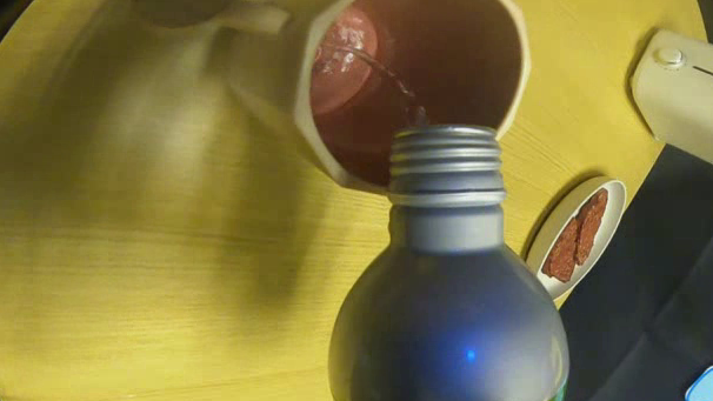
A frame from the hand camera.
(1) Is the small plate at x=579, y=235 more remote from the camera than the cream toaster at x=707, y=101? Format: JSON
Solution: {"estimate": true}
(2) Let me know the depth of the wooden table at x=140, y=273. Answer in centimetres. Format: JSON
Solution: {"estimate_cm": 22.0}
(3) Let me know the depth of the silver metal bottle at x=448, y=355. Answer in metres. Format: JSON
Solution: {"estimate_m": 0.069}
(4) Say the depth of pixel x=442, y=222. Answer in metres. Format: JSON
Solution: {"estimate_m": 0.083}
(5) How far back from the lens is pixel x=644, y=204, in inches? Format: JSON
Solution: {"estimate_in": 23.9}
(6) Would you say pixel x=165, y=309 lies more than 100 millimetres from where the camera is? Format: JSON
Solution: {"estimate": true}
